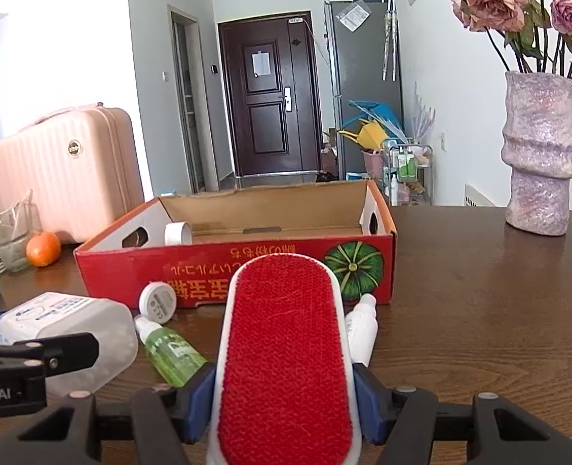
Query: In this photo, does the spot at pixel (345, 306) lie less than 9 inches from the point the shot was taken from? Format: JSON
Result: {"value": false}
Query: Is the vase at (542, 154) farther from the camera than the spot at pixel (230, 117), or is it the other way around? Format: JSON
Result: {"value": "spot at pixel (230, 117)"}
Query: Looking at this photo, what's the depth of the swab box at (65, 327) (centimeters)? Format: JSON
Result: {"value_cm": 17.2}
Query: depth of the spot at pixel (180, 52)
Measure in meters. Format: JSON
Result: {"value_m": 3.618}
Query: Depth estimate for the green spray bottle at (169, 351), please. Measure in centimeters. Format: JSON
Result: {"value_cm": 25.2}
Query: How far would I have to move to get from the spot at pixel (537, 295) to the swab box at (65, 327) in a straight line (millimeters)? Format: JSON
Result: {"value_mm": 416}
